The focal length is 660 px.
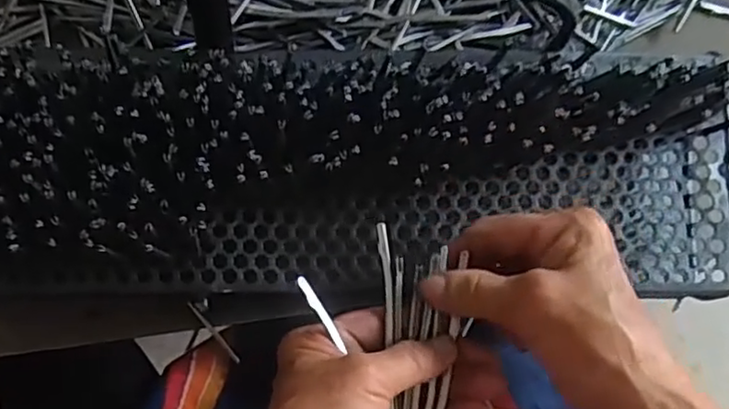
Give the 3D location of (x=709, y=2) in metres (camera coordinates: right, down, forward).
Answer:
(0.244, -0.142, 0.534)

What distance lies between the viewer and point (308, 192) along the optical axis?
1.270 ft

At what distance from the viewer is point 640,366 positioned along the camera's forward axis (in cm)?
28.9

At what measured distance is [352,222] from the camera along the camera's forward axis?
0.389 meters

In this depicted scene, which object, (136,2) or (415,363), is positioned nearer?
(415,363)

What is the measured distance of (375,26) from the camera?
46.1cm

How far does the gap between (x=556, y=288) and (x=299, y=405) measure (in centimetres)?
12.4

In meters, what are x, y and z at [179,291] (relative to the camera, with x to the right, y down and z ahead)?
(-0.105, 0.049, 0.356)

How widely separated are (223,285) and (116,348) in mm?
238

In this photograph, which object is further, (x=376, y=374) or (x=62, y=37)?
(x=62, y=37)

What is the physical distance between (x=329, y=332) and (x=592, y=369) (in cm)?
11.9

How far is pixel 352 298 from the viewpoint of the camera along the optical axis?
0.376 meters

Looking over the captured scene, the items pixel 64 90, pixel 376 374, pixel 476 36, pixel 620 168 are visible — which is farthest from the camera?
pixel 476 36

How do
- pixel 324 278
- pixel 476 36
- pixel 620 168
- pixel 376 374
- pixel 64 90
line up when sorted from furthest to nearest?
pixel 476 36, pixel 620 168, pixel 324 278, pixel 64 90, pixel 376 374

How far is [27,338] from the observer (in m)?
0.422

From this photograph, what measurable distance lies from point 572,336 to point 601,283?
29 millimetres

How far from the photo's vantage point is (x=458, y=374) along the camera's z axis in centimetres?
33.3

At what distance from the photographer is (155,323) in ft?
1.432

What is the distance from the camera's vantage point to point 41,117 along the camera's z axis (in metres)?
0.322

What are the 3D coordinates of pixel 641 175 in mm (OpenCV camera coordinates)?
(161, -15, 421)

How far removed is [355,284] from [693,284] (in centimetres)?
20.0

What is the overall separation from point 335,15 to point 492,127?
0.155 meters

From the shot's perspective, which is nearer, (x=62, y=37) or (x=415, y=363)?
(x=415, y=363)
